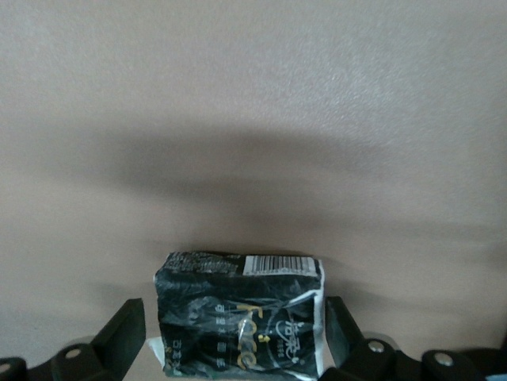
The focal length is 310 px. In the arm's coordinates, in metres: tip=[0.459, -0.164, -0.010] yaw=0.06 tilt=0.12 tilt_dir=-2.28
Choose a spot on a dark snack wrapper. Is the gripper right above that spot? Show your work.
Dark snack wrapper: at (238, 309)
Going straight down, the gripper lands at: (235, 303)
Offset right in the picture ≈ 0.005 m
Offset up in the picture ≈ 0.014 m
Picture right, in the arm's axes = (cos(yaw), sin(yaw)) = (cos(0.06), sin(0.06)) = (0.998, 0.060)
Picture up, in the arm's axes = (-sin(yaw), cos(yaw)) = (-0.060, 0.998)
Move = offset right * picture right + offset up * picture up = 0.005 * (0.998, 0.060) + 0.014 * (-0.060, 0.998) = (0.004, 0.014) m
New position = tip + move = (0.459, -0.164) + (0.004, 0.014) = (0.463, -0.150) m
Distance to move = sqrt(0.004^2 + 0.014^2) = 0.015 m
Lined up (within 0.02 m)? 0.015 < 0.02, so yes
